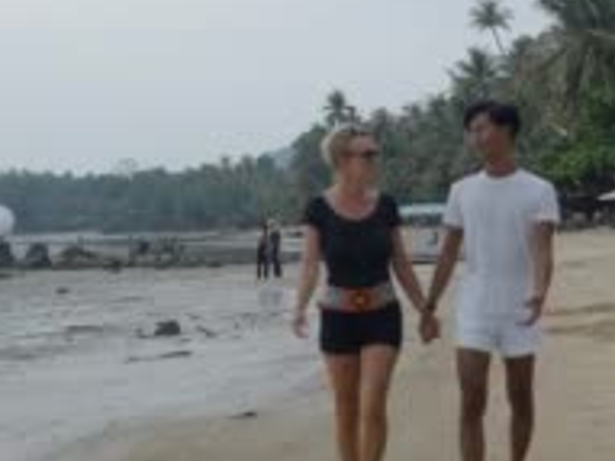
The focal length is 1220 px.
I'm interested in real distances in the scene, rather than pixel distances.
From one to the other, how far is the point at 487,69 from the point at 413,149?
26.8 ft

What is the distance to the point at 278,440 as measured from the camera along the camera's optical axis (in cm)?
711

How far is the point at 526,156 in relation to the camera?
48638 mm

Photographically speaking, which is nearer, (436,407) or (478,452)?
(478,452)

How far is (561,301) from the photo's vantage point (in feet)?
46.4

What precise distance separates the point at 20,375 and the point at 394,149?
55173 mm

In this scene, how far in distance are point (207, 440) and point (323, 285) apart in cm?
287

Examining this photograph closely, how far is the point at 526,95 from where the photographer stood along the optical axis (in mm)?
45622

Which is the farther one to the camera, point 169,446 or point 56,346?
point 56,346

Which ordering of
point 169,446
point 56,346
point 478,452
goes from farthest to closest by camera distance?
point 56,346
point 169,446
point 478,452

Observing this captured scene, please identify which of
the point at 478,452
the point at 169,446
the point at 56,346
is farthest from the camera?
the point at 56,346

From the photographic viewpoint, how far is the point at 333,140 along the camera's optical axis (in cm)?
490

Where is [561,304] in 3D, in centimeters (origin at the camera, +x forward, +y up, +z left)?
(1372, -85, -289)

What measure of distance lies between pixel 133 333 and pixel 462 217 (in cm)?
1373

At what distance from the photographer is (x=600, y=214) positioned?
41793 millimetres

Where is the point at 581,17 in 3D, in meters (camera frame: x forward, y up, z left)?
(42.42, 7.59, -9.79)

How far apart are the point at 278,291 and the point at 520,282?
2282 centimetres

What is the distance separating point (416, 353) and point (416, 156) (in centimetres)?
5483

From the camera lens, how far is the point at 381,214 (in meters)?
4.81

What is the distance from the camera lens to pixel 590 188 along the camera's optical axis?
44293 mm

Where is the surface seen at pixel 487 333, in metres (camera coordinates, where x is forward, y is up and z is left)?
(4.58, -0.39, -0.68)

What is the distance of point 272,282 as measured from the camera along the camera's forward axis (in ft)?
104

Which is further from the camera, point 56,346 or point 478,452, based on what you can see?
point 56,346
